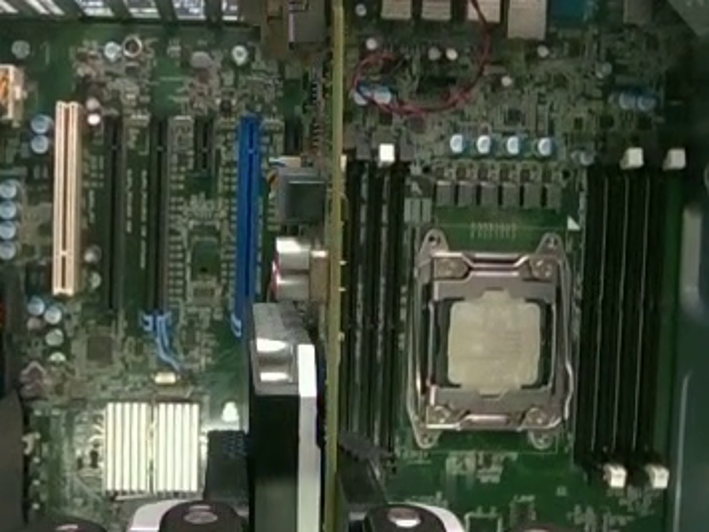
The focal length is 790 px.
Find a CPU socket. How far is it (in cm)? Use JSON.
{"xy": [488, 345], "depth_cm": 36.2}
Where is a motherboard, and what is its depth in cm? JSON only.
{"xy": [512, 150], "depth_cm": 35.9}
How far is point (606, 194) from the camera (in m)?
0.37
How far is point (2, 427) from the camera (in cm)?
31.9
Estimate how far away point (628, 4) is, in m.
0.34
